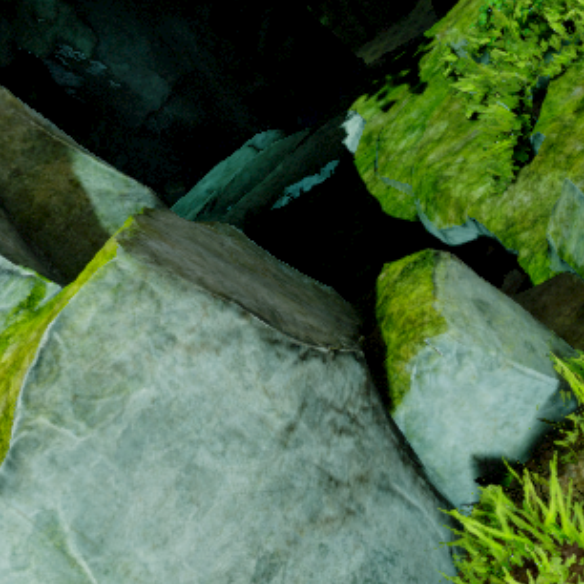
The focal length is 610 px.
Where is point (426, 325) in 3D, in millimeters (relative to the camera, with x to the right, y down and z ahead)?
(727, 177, 3407)

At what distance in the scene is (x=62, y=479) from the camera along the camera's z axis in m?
2.08

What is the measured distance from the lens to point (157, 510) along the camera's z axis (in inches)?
88.9

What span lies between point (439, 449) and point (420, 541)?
0.54 metres

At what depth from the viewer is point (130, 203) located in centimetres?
371

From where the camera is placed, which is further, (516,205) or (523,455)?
(516,205)

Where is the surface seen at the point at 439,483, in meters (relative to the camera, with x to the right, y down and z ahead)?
(0.83, 1.08, 3.57)

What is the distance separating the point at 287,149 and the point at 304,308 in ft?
36.0

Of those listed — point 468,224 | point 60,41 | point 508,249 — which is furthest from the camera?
point 60,41

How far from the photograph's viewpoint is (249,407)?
8.38 feet

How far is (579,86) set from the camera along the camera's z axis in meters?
5.70

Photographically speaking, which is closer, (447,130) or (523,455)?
(523,455)

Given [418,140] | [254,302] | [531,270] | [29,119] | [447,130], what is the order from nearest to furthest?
[254,302]
[29,119]
[531,270]
[447,130]
[418,140]

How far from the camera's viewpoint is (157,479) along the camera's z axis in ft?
7.45

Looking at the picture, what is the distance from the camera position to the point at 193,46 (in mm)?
24390

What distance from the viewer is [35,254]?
10.5 feet

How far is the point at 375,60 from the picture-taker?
34697 mm

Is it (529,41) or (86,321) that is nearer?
(86,321)

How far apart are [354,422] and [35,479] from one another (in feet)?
5.05

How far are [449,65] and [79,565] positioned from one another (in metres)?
7.19

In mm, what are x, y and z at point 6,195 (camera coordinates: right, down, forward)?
(-1668, -564, 3447)

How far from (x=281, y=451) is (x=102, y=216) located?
1.85 metres

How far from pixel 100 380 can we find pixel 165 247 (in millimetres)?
770
